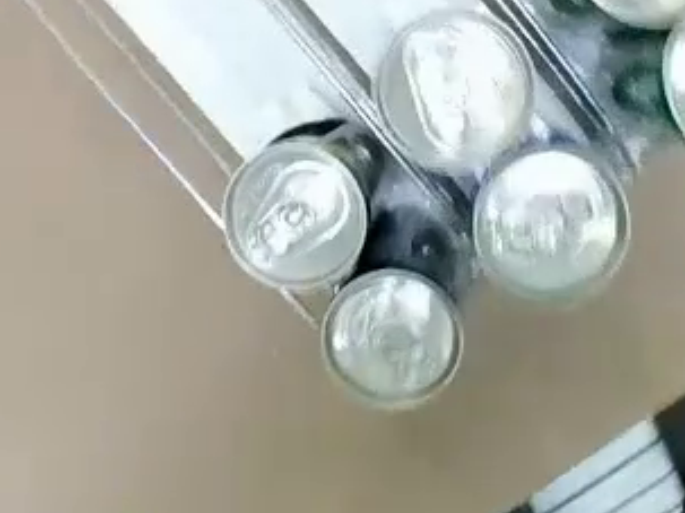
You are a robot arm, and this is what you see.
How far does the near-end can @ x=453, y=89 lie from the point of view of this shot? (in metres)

0.249 m

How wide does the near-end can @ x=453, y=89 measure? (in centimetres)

4.8 cm

